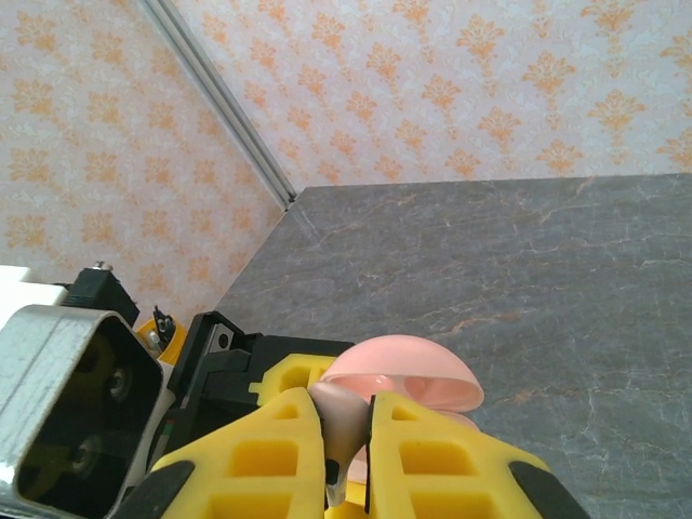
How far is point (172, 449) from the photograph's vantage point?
0.14 metres

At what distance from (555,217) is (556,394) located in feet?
0.83

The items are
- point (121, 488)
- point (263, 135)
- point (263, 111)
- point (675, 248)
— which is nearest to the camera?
point (121, 488)

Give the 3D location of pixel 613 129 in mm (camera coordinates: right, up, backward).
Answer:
(332, 160, -528)

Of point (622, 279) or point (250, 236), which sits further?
point (250, 236)

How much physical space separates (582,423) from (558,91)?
0.39 m

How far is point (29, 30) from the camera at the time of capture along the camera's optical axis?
1.935 feet

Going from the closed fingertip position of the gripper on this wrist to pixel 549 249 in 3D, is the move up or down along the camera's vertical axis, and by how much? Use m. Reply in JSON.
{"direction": "up", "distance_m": 0.044}

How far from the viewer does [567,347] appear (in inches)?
17.25

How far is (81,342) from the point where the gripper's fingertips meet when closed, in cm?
6.2

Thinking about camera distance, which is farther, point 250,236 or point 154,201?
point 250,236

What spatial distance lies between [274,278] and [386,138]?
311 millimetres

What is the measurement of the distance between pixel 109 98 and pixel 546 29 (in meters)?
0.64

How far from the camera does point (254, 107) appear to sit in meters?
0.82

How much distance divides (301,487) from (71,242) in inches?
28.62

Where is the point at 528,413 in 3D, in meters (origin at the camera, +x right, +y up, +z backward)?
(0.174, -0.154, -0.411)

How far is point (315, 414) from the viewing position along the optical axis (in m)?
0.08

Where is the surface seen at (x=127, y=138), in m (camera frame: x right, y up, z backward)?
(-0.372, 0.195, -0.700)

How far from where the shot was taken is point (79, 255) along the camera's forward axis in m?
0.66

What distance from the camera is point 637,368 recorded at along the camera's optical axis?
15.60 inches

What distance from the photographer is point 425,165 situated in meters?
0.72

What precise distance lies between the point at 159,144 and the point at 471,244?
1.837 feet

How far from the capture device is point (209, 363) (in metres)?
0.15

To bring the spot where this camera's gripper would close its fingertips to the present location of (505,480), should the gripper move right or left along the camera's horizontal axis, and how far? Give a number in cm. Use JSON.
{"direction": "right", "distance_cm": 2.1}

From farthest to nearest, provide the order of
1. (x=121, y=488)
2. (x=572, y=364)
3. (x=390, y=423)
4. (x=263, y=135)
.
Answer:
(x=263, y=135)
(x=572, y=364)
(x=121, y=488)
(x=390, y=423)

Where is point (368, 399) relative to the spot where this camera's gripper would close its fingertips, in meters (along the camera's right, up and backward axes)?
(0.005, -0.009, -0.035)

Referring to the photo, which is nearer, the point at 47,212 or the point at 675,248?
the point at 675,248
